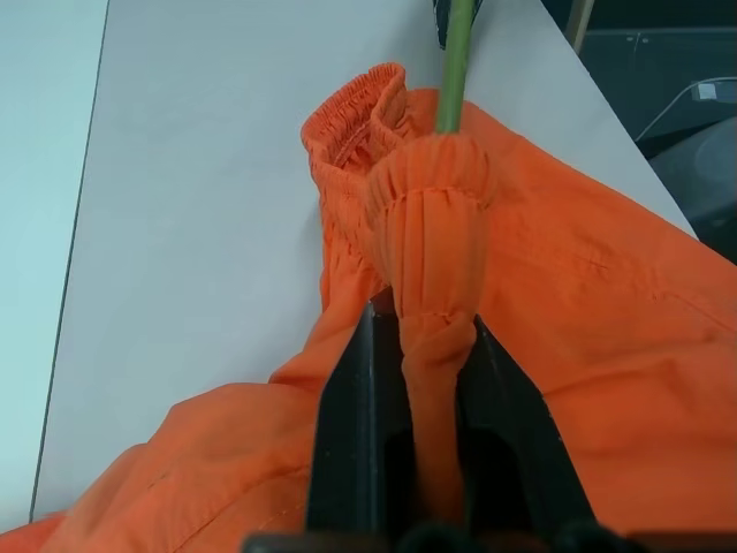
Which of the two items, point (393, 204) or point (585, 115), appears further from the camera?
point (585, 115)

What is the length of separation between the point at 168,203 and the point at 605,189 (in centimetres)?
26.9

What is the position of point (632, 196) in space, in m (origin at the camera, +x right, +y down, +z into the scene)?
(0.151, -0.045, 0.258)

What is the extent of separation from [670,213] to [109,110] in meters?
0.413

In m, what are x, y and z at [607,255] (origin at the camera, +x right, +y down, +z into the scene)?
(0.110, -0.009, 0.208)

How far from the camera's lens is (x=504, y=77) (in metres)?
0.313

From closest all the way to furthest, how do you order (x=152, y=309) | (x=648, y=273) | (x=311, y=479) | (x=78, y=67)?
1. (x=311, y=479)
2. (x=648, y=273)
3. (x=152, y=309)
4. (x=78, y=67)

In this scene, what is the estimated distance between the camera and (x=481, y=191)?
0.066 m

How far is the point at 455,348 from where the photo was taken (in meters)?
0.065

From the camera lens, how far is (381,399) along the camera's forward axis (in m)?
0.060

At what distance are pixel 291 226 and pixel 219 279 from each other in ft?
0.178

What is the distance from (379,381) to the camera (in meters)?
0.062

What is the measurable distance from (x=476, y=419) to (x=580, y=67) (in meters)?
0.319

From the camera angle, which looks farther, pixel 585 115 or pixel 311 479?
pixel 585 115

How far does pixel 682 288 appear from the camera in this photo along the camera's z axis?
19.6 cm

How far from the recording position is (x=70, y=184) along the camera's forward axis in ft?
1.106

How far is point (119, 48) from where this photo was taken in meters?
0.411

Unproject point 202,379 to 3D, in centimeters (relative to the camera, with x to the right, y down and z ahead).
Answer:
(-9.0, 5.6, 24.5)

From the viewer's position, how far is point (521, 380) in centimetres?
6.5

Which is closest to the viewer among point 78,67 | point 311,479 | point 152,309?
point 311,479

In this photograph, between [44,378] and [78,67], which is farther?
[78,67]

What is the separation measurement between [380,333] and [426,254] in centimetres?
1.4
